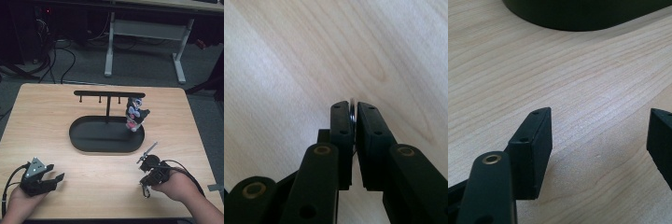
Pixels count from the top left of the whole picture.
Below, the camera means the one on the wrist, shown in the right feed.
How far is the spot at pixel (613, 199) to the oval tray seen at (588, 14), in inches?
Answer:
Approximately 5.7 inches
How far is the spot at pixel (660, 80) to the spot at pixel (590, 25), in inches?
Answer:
Approximately 3.1 inches
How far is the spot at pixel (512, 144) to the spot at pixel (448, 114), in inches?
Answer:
Approximately 3.2 inches
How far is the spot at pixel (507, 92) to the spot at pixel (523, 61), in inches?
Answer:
Approximately 1.3 inches
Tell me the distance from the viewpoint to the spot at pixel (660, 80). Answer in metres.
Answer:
Approximately 0.149 metres
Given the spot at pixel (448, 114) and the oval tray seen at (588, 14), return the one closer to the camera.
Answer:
The spot at pixel (448, 114)
